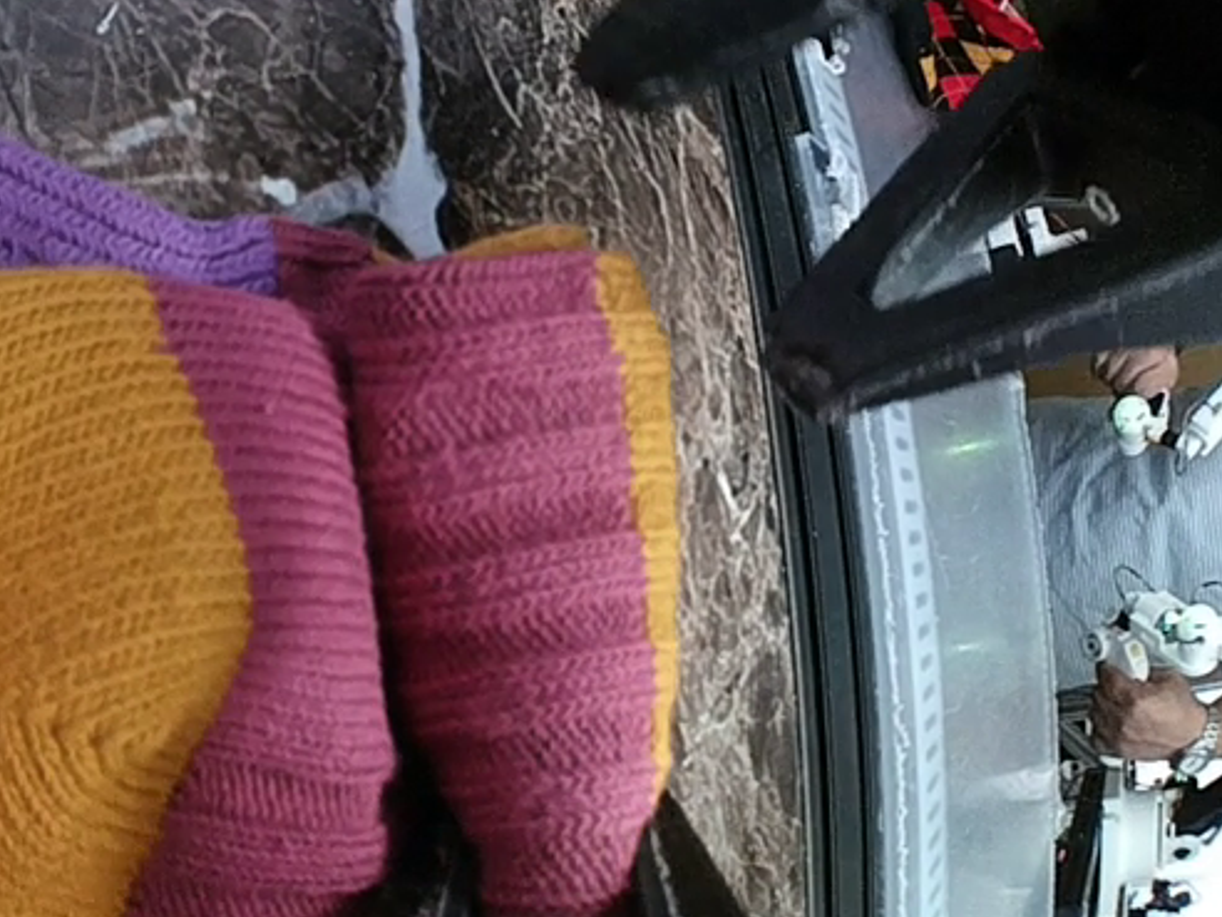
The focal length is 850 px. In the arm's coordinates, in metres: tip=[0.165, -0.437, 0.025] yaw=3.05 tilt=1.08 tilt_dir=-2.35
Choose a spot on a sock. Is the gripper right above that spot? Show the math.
Sock: at (254, 570)
Where the gripper would land: (453, 803)
Error right in the image ≈ -0.042 m
Error up in the image ≈ 0.026 m
Image right, in the arm's axes = (cos(yaw), sin(yaw)) = (cos(3.05), sin(3.05)) = (-0.996, 0.091)
Image up, in the arm's axes = (-sin(yaw), cos(yaw)) = (-0.091, -0.996)
Move = error right × image right + error up × image up = -0.042 × (-0.996, 0.091) + 0.026 × (-0.091, -0.996) = (0.039, -0.030) m
Target = tip + move = (0.165, -0.437) + (0.039, -0.030) = (0.204, -0.467) m
Distance to move = √(0.039² + (-0.030)²) = 0.049 m
Lined up (within 0.02 m)? 0.049 ≥ 0.02, so no
